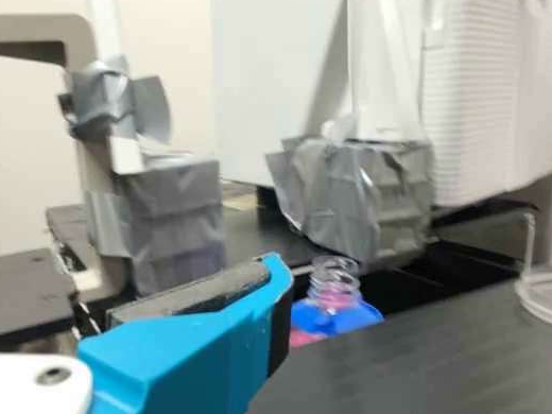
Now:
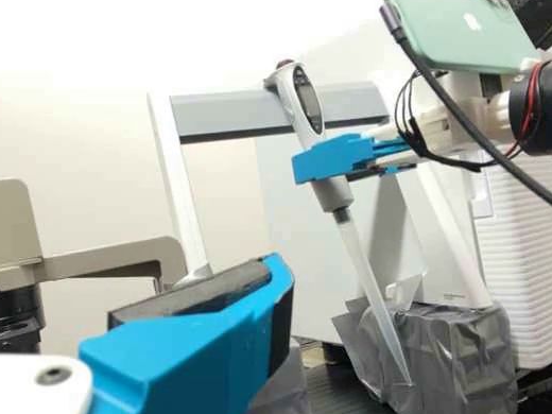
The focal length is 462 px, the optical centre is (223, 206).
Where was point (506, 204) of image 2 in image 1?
[460, 33]
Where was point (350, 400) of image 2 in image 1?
[272, 233]
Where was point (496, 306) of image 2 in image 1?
[426, 141]
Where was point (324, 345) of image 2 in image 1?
[257, 189]
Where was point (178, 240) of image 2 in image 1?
[90, 20]
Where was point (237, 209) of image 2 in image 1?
[189, 57]
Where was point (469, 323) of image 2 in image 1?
[396, 153]
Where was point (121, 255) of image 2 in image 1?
[16, 27]
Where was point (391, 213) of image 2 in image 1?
[341, 45]
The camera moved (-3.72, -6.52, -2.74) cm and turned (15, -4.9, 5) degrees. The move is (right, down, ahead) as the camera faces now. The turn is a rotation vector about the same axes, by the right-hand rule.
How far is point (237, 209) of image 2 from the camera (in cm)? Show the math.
Match in image 1: (189, 57)
Lens distortion: small
Corrected for the turn = (189, 57) rotated by (-15, 4.9, -5) degrees = (222, 185)
Shift in y = 185 - 209 = -24 px
Pixels from centre = 185 - 206 = -21 px
Depth = (focal length * move down - pixels from centre * move ahead) / shift = (462 * (-6.52) - (-21) * (-2.74)) / (-24) = (-3012.24 - 57.54) / (-24) = -3069.78 / (-24) = 127.9 cm
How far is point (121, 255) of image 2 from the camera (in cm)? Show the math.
Match in image 1: (16, 27)
Lens distortion: small
Corrected for the turn = (16, 27) rotated by (-15, 4.9, -5) degrees = (64, 174)
Shift in y = 174 - 255 = -81 px
Pixels from centre = 174 - 206 = -32 px
Depth = (focal length * move down - pixels from centre * move ahead) / shift = (462 * (-6.52) - (-32) * (-2.74)) / (-81) = (-3012.24 - 87.68) / (-81) = -3099.92 / (-81) = 38.3 cm
